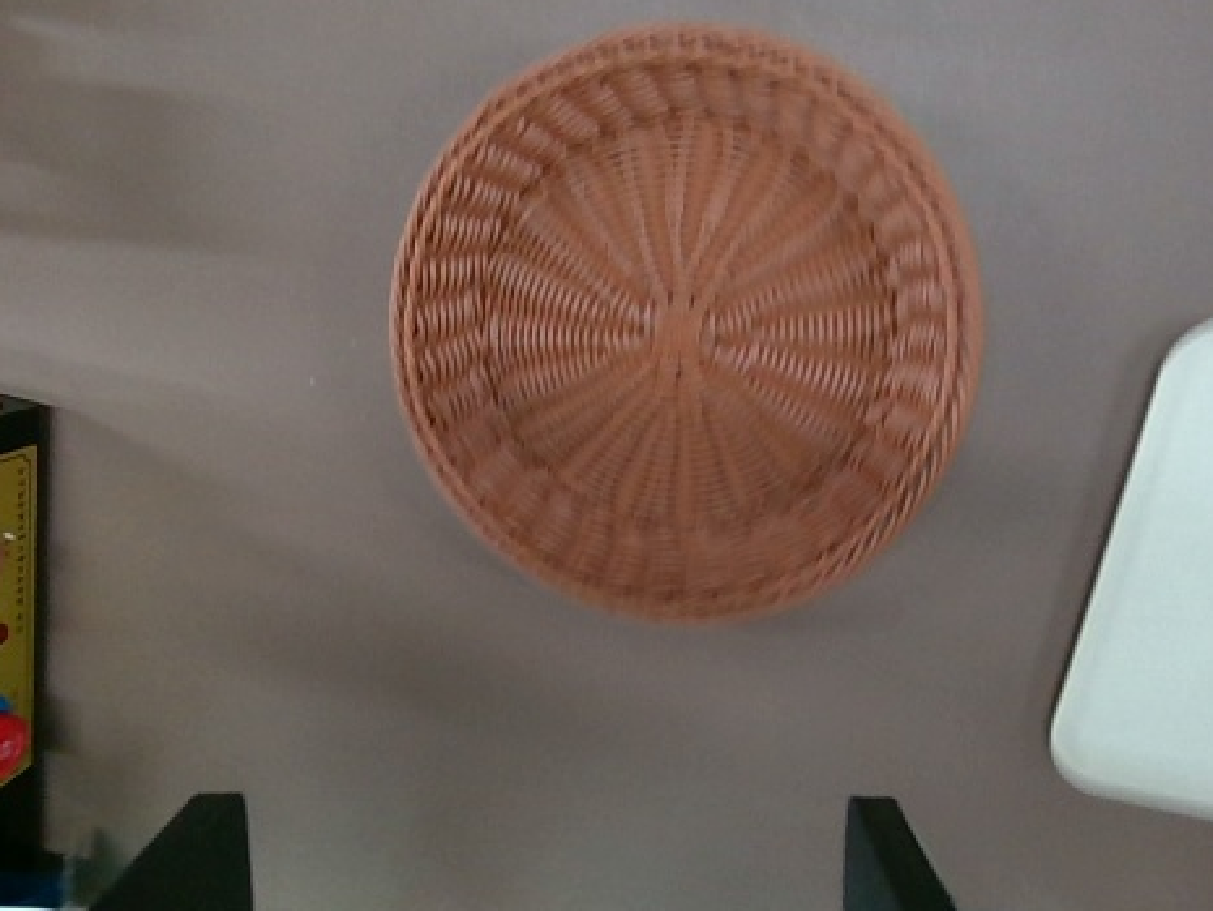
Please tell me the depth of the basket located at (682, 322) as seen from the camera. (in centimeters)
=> Roughly 53.7cm
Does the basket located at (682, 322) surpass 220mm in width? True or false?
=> True
